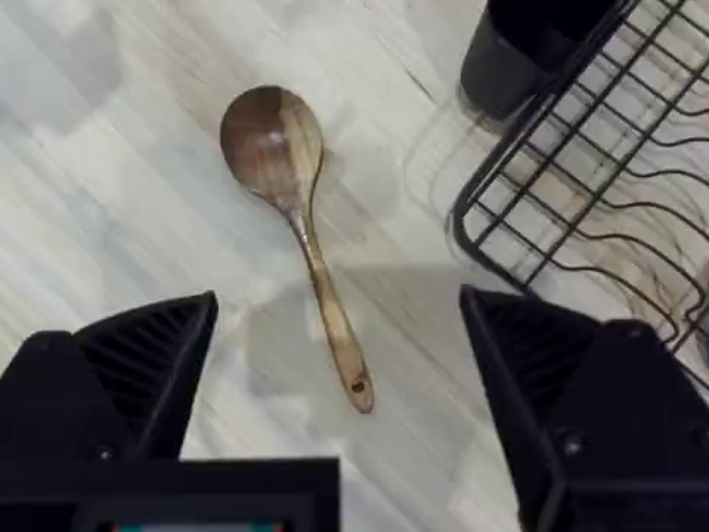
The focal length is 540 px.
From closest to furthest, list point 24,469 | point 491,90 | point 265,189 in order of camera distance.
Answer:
1. point 24,469
2. point 491,90
3. point 265,189

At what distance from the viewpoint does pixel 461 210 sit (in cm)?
37.5

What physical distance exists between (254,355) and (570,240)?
0.801ft

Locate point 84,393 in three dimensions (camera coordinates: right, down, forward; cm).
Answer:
(-6.9, 3.3, 13.5)

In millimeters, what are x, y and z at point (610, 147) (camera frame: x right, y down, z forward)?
(185, -86, 398)

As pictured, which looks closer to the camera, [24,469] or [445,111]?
[24,469]

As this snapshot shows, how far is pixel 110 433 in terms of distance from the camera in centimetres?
12.5

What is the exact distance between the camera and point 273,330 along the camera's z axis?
0.392 metres

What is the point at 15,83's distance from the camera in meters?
0.382

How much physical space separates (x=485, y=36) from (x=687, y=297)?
255mm

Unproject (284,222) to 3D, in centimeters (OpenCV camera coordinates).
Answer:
(-5.1, -3.2, 39.1)

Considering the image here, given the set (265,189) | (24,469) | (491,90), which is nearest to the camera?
(24,469)

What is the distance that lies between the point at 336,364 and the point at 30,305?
0.227 m

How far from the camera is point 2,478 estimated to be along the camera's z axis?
0.362ft

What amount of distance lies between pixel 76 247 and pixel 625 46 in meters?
0.425

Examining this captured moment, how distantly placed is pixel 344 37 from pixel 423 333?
22.2 cm

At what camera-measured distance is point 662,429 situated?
129mm

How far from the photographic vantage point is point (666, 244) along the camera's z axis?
401 mm

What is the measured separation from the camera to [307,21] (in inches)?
15.31

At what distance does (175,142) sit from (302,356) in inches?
7.15

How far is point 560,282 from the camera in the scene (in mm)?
399

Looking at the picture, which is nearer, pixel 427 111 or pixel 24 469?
pixel 24 469
